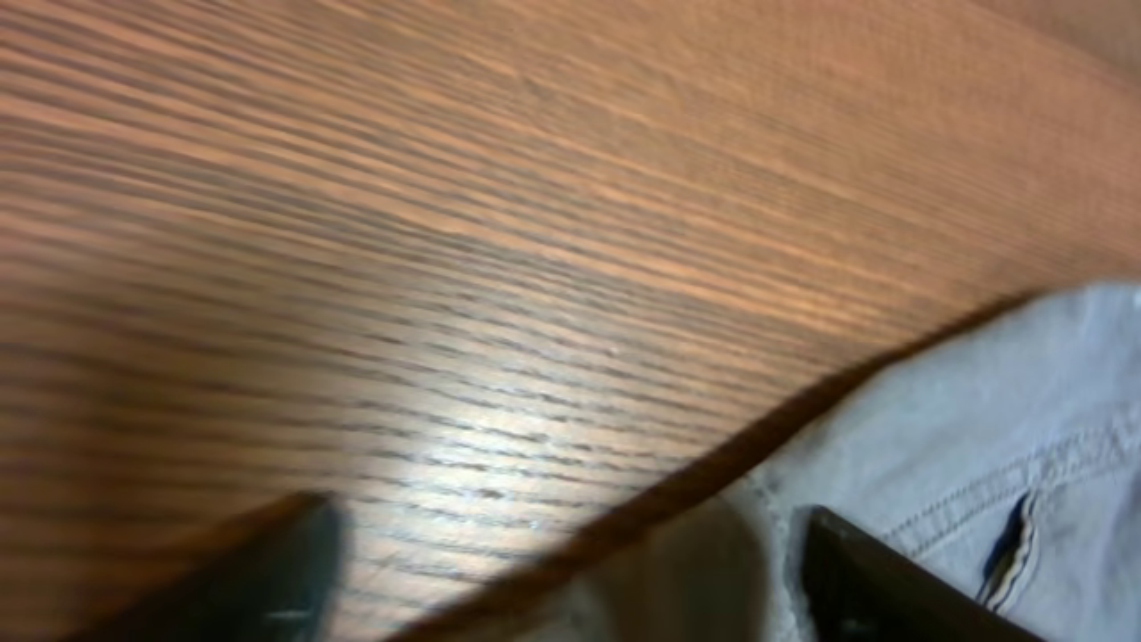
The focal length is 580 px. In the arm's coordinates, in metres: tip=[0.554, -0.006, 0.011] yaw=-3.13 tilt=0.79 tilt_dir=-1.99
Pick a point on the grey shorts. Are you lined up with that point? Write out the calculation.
Grey shorts: pixel (1017, 444)
Where the gripper would land, going straight down: (522, 517)
Error right in the picture ≈ 0.146 m
Error up in the picture ≈ 0.017 m
Picture right, in the arm's axes = (cos(yaw), sin(yaw)) = (cos(-3.13), sin(-3.13)) = (-1.000, -0.012)
Picture up, in the arm's axes = (-sin(yaw), cos(yaw)) = (0.012, -1.000)
Move = error right * picture right + error up * picture up = 0.146 * (-1.000, -0.012) + 0.017 * (0.012, -1.000) = (-0.146, -0.019) m
New position = tip + move = (0.554, -0.006) + (-0.146, -0.019) = (0.408, -0.025) m
Length of the move = sqrt((-0.146)^2 + (-0.019)^2) = 0.147 m
Lined up (within 0.02 m)? 0.147 >= 0.02, so no
